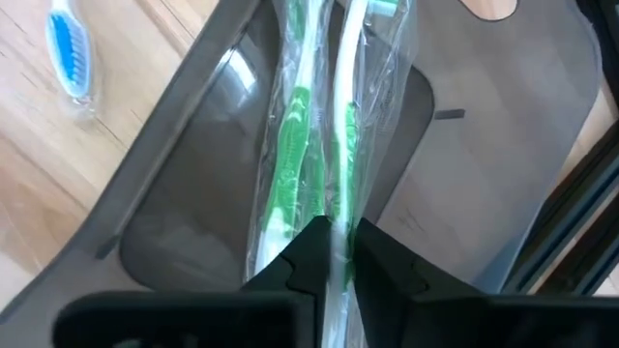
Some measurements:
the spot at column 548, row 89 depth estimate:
228 millimeters
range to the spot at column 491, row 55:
208 millimeters
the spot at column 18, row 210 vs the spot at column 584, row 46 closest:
The spot at column 18, row 210
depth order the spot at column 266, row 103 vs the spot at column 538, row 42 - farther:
The spot at column 538, row 42
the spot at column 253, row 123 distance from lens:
162 millimeters
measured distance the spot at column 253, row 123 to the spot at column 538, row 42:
210 millimeters
